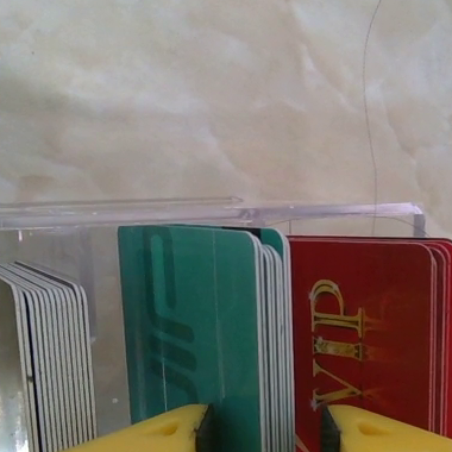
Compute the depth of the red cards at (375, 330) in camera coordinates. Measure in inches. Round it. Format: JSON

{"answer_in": 4}

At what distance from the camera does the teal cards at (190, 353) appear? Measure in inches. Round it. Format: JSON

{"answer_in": 4}

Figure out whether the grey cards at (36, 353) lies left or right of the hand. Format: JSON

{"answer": "left"}

